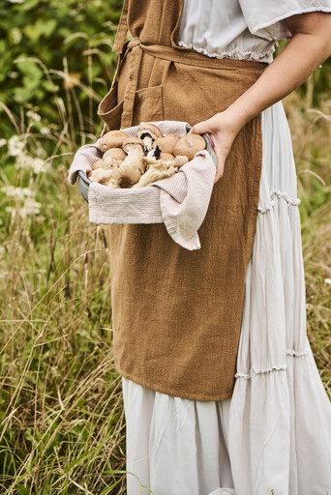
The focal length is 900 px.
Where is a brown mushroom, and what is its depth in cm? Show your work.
Location: (124, 177)
Endpoints: (108, 183), (139, 171)
Apparent span = sqrt((139 - 108)^2 + (183 - 171)^2) = 33 px
Physical span ≈ 6.5 cm
Distance = focal length * physical span / apparent span = 900 * 6.5 / 33 = 177.3 cm
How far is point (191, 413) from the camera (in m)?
2.123
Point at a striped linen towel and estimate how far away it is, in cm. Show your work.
Location: (155, 196)
Endpoints: (68, 179), (209, 200)
Apparent span = sqrt((209 - 68)^2 + (200 - 179)^2) = 143 px
Physical span ≈ 27.8 cm
Distance = focal length * physical span / apparent span = 900 * 27.8 / 143 = 175.0 cm
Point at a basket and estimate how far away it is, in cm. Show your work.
Location: (87, 183)
Endpoints: (78, 187), (210, 144)
Apparent span = sqrt((210 - 78)^2 + (187 - 144)^2) = 139 px
Physical span ≈ 27.7 cm
Distance = focal length * physical span / apparent span = 900 * 27.7 / 139 = 179.4 cm
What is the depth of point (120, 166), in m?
1.776
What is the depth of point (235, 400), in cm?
209.8
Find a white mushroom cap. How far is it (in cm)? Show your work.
Location: (190, 146)
Endpoints: (173, 152), (204, 140)
Apparent span = sqrt((204 - 173)^2 + (152 - 140)^2) = 33 px
Physical span ≈ 6.7 cm
Distance = focal length * physical span / apparent span = 900 * 6.7 / 33 = 182.7 cm
